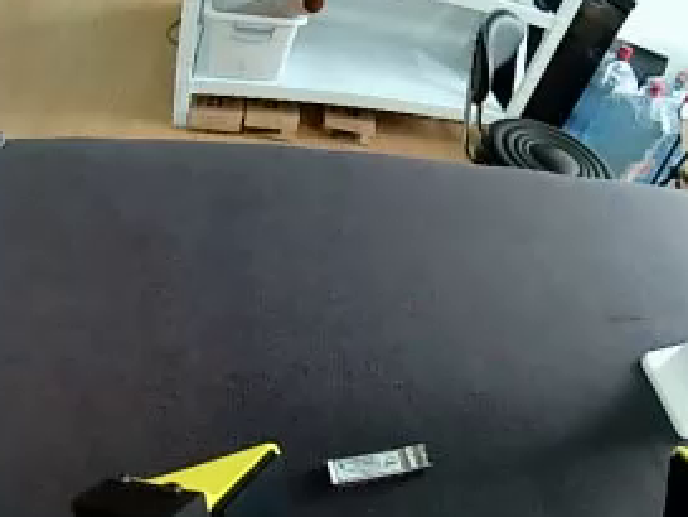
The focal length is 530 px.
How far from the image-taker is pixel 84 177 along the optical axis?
1.171ft

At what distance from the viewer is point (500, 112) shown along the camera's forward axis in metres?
1.80

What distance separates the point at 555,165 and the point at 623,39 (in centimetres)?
175.1

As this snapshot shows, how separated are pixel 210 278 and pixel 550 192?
0.34m

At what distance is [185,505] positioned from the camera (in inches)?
3.15

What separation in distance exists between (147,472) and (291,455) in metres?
0.08

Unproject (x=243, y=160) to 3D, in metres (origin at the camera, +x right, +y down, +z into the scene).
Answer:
(-0.082, -0.076, 0.411)

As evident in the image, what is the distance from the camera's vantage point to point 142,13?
6.543 ft

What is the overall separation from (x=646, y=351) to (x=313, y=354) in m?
0.27

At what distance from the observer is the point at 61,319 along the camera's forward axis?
28.2cm

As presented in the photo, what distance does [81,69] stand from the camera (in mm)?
1655

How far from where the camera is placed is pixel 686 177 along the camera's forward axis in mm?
1515

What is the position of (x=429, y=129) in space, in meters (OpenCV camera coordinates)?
(0.306, -0.476, 1.905)

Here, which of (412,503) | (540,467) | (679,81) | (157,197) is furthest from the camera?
(679,81)

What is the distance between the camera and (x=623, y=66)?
1872 mm

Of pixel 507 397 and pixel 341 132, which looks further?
pixel 341 132

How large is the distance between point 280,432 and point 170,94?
1637mm

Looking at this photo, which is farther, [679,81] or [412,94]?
[679,81]

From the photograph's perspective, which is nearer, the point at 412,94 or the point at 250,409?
the point at 250,409

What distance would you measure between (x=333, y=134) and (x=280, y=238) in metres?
1.44

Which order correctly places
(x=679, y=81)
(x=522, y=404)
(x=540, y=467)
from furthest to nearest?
1. (x=679, y=81)
2. (x=522, y=404)
3. (x=540, y=467)

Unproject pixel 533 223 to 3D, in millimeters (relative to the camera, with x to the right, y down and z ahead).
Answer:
(167, -32, 449)

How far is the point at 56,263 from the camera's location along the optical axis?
12.01 inches
